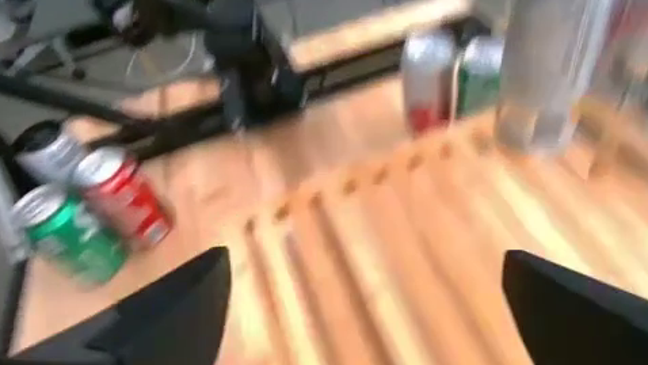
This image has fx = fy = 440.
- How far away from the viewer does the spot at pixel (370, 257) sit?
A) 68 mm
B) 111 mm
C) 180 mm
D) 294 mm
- D) 294 mm
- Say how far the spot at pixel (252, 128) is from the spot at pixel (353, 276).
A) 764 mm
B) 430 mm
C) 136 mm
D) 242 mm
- B) 430 mm
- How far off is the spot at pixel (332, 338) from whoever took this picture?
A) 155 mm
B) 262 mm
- B) 262 mm
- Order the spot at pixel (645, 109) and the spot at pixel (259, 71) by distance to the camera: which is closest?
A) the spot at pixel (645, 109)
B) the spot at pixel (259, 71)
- A) the spot at pixel (645, 109)
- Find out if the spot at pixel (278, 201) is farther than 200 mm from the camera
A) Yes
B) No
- A) Yes
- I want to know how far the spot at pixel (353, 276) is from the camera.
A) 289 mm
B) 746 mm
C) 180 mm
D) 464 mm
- A) 289 mm
